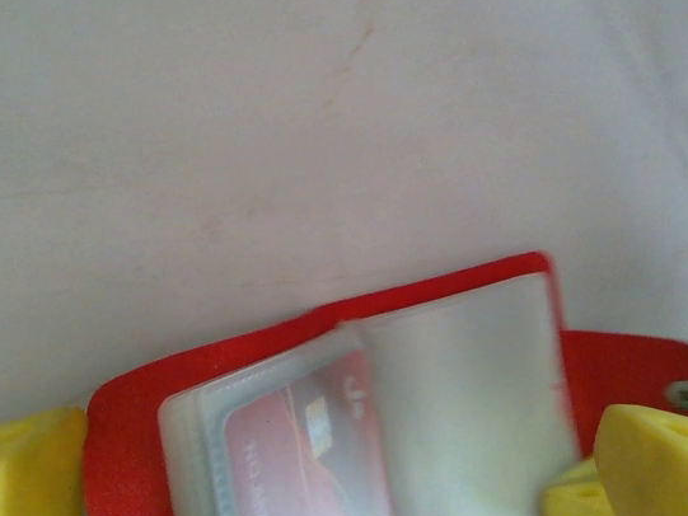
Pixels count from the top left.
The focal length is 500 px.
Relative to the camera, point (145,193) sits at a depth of 4.8 in.
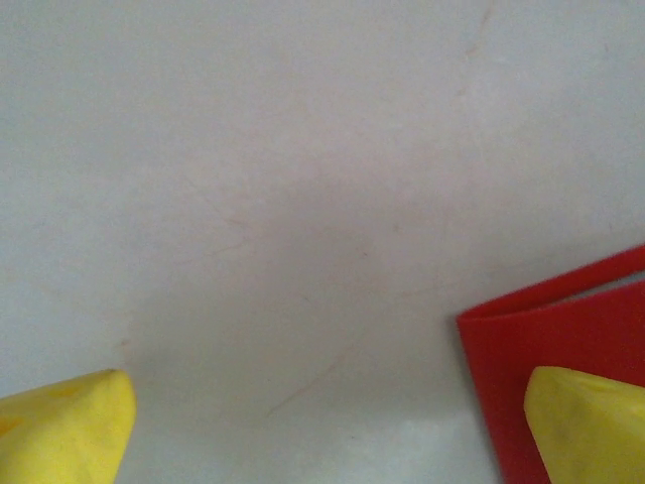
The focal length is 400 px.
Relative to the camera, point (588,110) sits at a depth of 4.4 in.
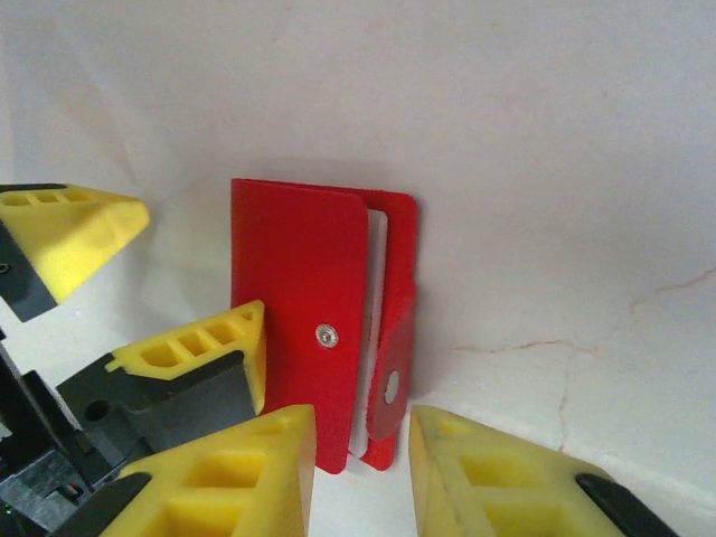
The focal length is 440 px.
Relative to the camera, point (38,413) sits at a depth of 5.4 in.
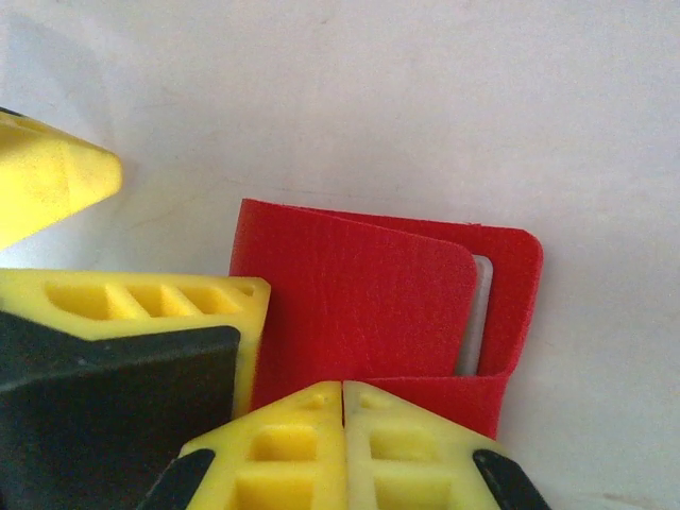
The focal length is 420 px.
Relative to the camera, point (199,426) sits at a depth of 2.9 in.
